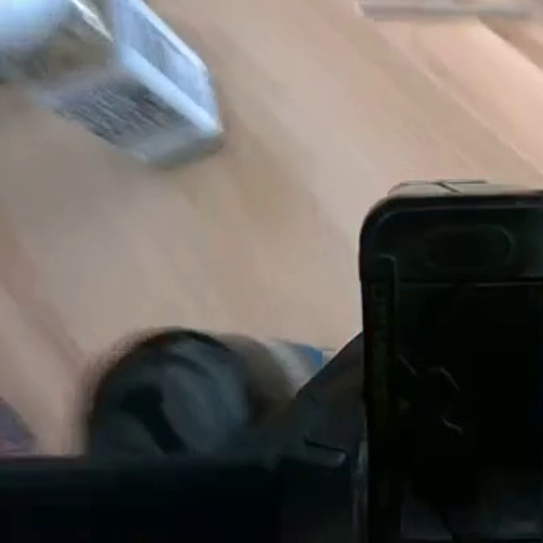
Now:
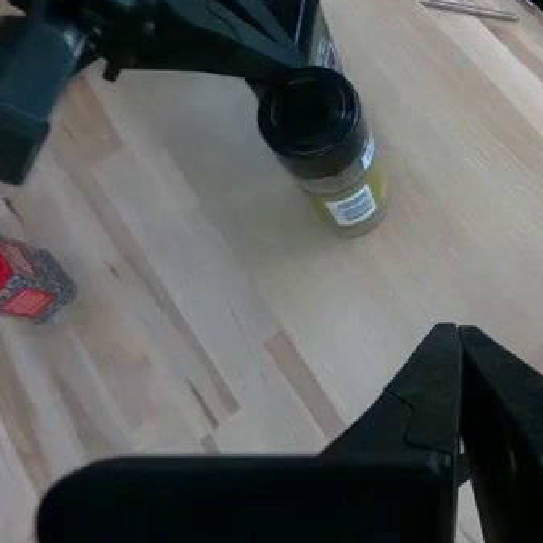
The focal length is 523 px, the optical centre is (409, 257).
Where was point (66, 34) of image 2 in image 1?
moved
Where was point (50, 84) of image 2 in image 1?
moved
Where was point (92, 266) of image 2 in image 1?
[52, 411]
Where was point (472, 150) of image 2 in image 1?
hidden
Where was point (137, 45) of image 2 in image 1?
moved
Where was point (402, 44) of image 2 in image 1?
[377, 114]
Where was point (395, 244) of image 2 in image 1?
hidden
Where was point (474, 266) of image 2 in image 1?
hidden
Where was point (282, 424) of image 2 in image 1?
out of view
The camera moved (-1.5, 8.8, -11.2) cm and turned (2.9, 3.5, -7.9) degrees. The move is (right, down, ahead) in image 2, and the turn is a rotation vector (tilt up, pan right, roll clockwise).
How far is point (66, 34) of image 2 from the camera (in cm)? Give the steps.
In image 1: it moved, so can't triangulate
Estimated depth ≈ 15.5 cm
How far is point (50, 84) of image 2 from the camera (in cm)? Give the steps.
In image 1: it moved, so can't triangulate
Estimated depth ≈ 14.9 cm
